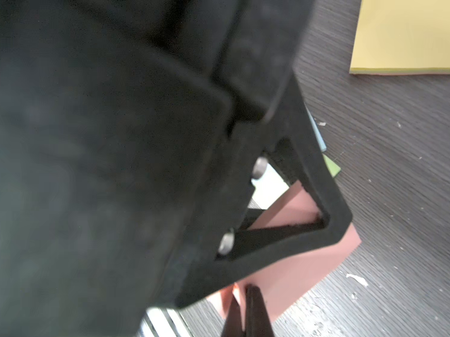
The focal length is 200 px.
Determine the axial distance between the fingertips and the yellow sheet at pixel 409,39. 13.1 cm
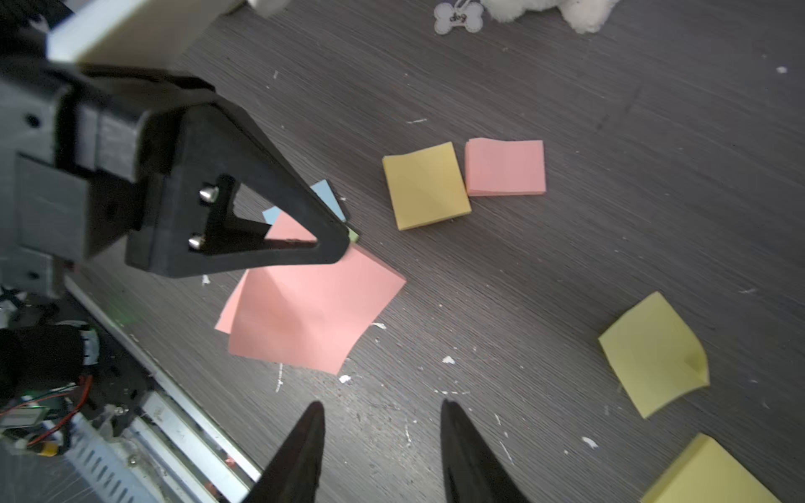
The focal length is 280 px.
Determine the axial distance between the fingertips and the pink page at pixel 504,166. 22.6 cm
